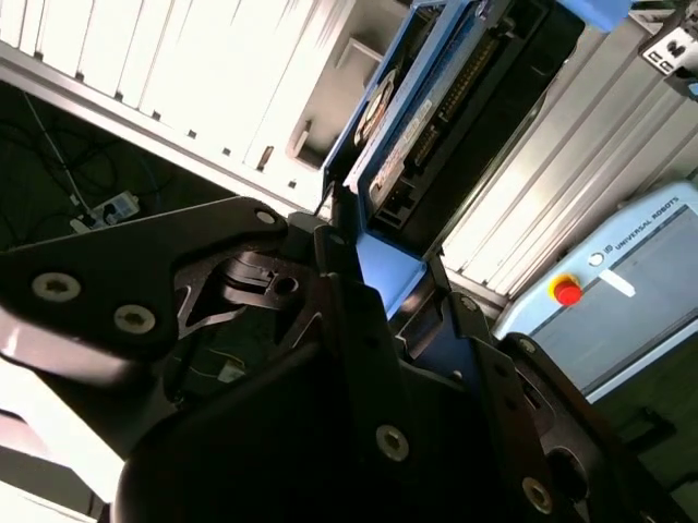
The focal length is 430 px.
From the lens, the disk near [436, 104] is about 12 cm away.
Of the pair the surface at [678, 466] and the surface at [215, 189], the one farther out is the surface at [678, 466].
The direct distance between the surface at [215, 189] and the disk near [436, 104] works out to 133 cm.
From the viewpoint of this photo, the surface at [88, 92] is 44 cm away.
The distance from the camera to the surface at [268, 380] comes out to 7 cm.
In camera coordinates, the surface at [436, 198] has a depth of 13 cm.
